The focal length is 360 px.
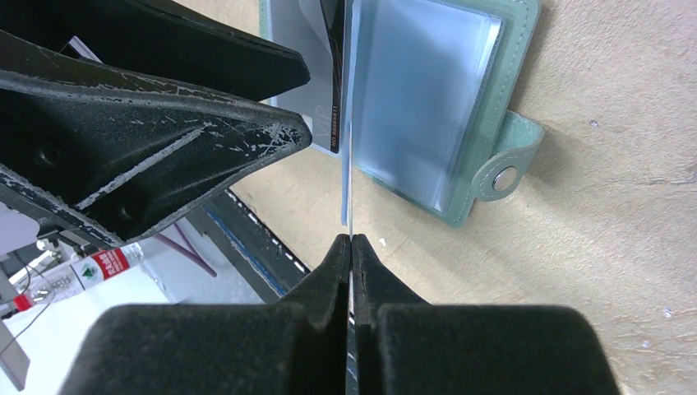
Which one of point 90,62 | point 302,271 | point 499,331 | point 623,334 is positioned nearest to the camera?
point 499,331

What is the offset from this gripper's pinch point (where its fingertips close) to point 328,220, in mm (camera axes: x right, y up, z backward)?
(-19, 2, -119)

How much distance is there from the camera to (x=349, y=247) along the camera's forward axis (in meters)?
0.125

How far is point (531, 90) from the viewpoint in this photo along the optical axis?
13.7cm

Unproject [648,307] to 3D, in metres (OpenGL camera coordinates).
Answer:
(0.117, -0.041, -0.140)

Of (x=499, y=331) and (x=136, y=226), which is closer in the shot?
(x=499, y=331)

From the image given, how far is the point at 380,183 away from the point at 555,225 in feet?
0.285

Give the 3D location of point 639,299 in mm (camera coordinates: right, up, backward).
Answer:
(114, -39, -141)

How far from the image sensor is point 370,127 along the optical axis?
7.31 inches

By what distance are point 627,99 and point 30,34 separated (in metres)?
0.207

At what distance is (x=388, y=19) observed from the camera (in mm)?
153

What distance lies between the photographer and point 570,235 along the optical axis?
0.150 m

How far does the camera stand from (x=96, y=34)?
13.4cm

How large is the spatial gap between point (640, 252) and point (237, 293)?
0.434 metres

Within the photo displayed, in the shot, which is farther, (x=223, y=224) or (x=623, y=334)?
(x=223, y=224)

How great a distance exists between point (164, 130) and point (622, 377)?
0.214 m

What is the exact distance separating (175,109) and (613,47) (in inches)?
5.58

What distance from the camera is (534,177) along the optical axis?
15.0 centimetres

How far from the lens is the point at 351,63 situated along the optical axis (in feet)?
0.571

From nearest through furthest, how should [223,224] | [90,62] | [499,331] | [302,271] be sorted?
[499,331] → [90,62] → [302,271] → [223,224]

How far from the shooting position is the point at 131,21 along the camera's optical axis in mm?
132

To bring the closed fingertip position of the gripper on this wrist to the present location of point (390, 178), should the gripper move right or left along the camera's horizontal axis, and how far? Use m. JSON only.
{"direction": "right", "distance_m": 0.021}

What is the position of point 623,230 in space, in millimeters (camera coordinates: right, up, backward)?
(103, -10, -135)

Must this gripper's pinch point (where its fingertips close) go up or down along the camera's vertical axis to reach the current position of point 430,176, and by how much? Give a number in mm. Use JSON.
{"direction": "up", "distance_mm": 28}

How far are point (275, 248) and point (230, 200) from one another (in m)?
0.077

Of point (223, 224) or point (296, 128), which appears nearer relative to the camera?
point (296, 128)

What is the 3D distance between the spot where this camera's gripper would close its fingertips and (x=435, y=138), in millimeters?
60
